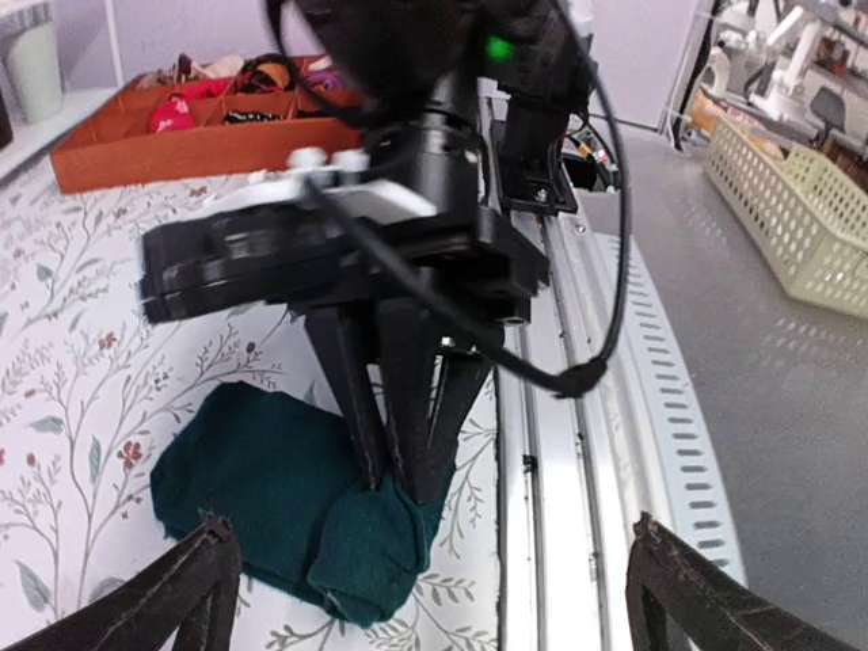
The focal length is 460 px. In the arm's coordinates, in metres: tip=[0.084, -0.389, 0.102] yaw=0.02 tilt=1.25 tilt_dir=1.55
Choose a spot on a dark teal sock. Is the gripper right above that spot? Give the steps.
Dark teal sock: pixel (263, 460)
Going straight down, the gripper lands at: (406, 616)
Error right in the picture ≈ -0.068 m
Error up in the picture ≈ 0.066 m
Picture right, in the arm's axes = (cos(yaw), sin(yaw)) = (cos(0.02), sin(0.02)) = (1.000, 0.020)
Picture up, in the arm's axes = (-sin(yaw), cos(yaw)) = (-0.020, 1.000)
Move = error right · picture right + error up · picture up = -0.068 · (1.000, 0.020) + 0.066 · (-0.020, 1.000) = (-0.069, 0.065) m
Target = tip + move = (0.084, -0.389) + (-0.069, 0.065) = (0.015, -0.324) m
Length of the move = √((-0.069)² + 0.065²) = 0.095 m
Lined up (within 0.02 m)? 0.095 ≥ 0.02, so no
